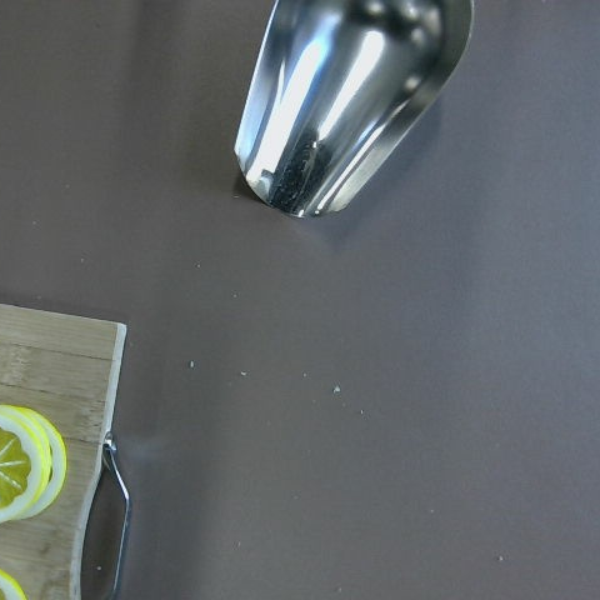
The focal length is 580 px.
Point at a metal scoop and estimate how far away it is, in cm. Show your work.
Location: (350, 69)
Opposite edges: (255, 72), (416, 117)
Apparent size = sqrt((416 - 255)**2 + (117 - 72)**2) = 167 px
True size ~ 8.6 cm
Depth = focal length * true size / apparent size = 580 * 8.6 / 167 = 29.9 cm
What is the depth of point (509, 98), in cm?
32.1
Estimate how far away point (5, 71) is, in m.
0.345
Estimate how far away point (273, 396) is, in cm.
32.1
